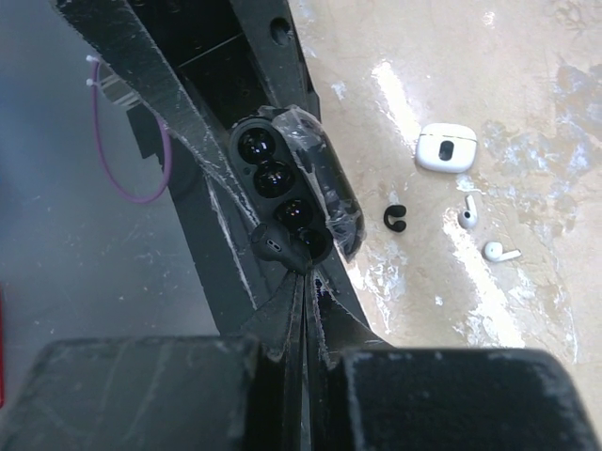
Input: Pixel 240,304 — depth?
A. 7.9 inches B. 15.4 inches
Output: B
Input: How far off is pixel 326,320 from whoever took this picture?
A. 3.5 inches B. 5.1 inches
Output: A
Input: Please estimate how far pixel 569,98 lies from pixel 326,320.
A. 24.9 inches B. 70.6 inches C. 14.8 inches D. 41.9 inches
Output: C
Input: Tell me the distance from the camera to pixel 569,98.
A. 13.4 inches B. 28.3 inches
Output: A
